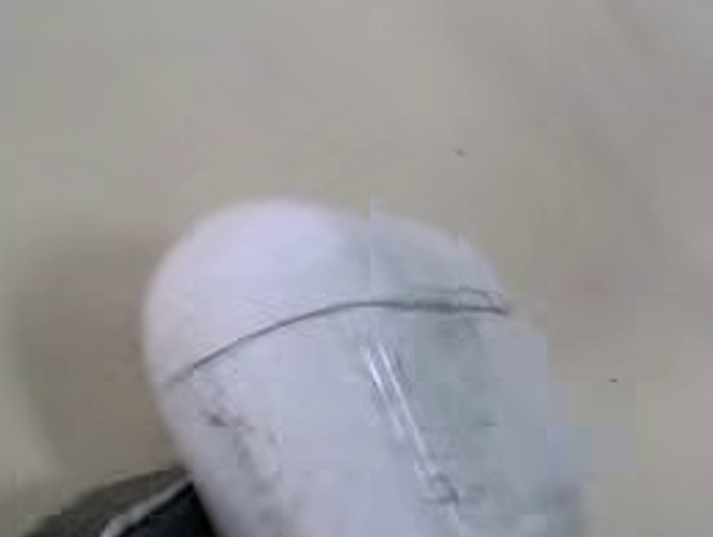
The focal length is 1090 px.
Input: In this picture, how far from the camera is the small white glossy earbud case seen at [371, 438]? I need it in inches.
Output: Around 3.4 inches.
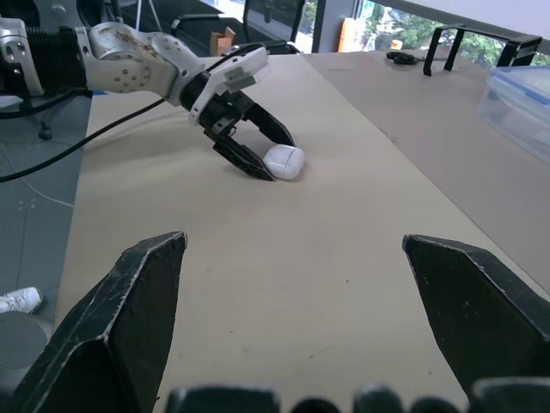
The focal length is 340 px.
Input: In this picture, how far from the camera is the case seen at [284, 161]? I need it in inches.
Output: Around 14.7 inches.
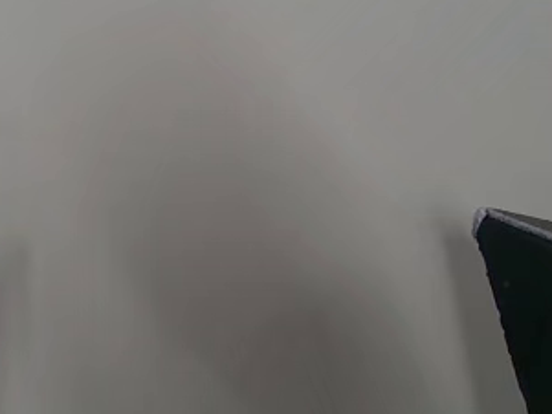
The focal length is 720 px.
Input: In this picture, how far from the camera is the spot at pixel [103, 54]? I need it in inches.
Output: Around 5.1 inches.
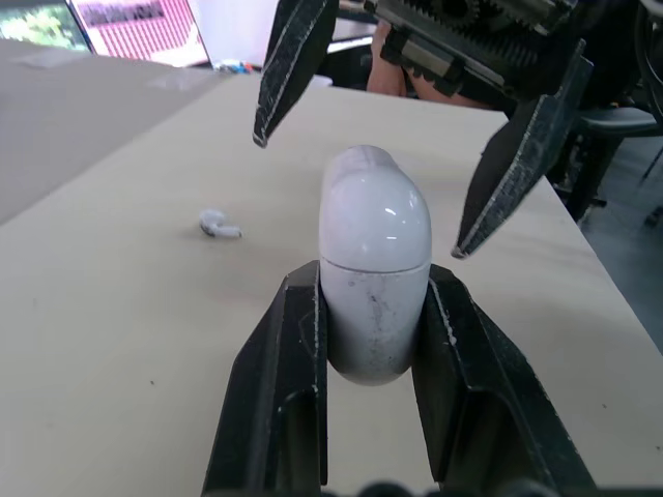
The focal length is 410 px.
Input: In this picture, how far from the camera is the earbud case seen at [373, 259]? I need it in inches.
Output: Around 2.6 inches.
